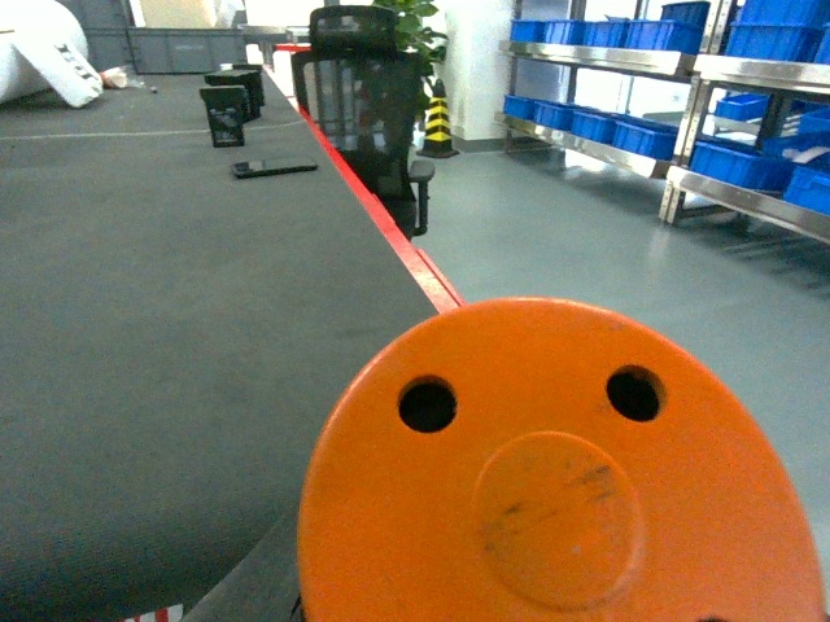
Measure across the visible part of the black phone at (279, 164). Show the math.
True size ≈ 16.3 cm
Opposite edges: (232, 170), (313, 161)
Size in the image = sqrt((313 - 232)^2 + (170 - 161)^2) = 81 px
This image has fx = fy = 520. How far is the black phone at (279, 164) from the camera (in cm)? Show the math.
Depth = focal length * true size / size in the image = 520 * 16.3 / 81 = 104.6 cm
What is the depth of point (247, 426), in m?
0.416
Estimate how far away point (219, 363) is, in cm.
48.8
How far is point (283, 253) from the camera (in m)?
0.721
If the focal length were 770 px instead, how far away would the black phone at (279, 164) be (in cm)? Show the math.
Depth = focal length * true size / size in the image = 770 * 16.3 / 81 = 155.0 cm
